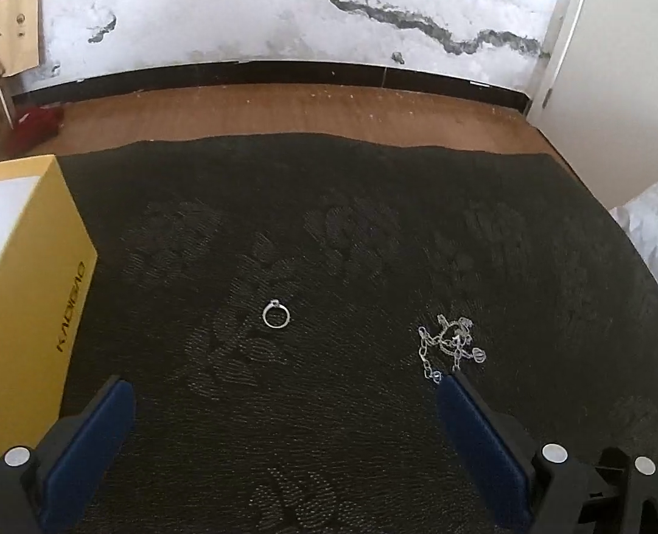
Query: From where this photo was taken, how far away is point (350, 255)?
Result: 31.5 centimetres
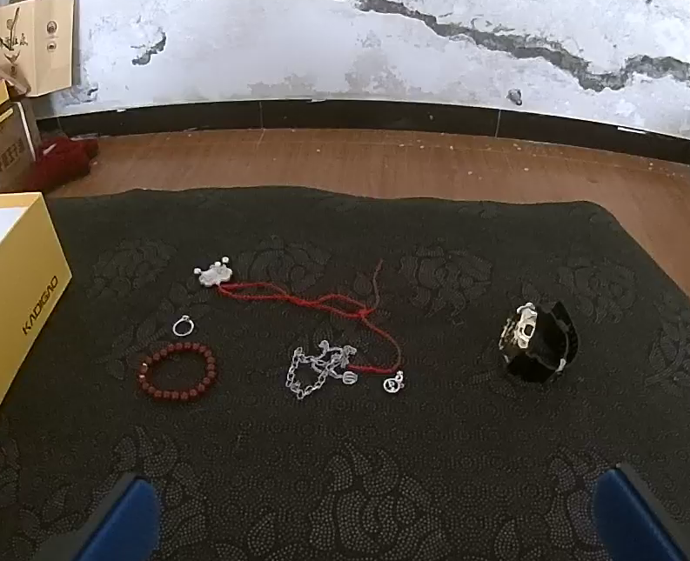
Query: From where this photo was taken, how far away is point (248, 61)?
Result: 162.9 centimetres
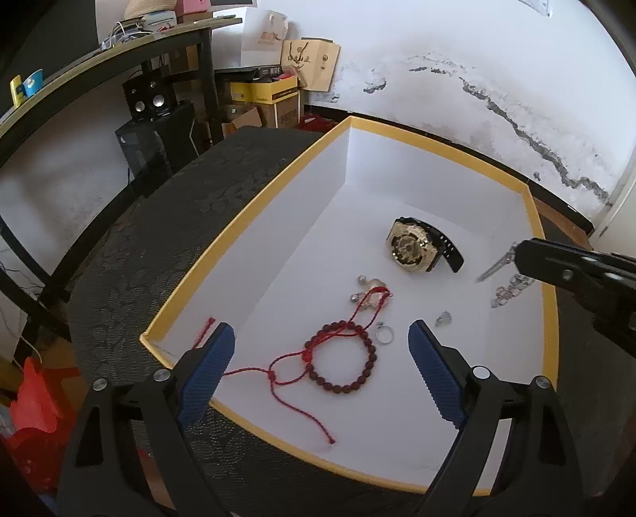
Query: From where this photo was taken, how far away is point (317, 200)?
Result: 27.6 centimetres
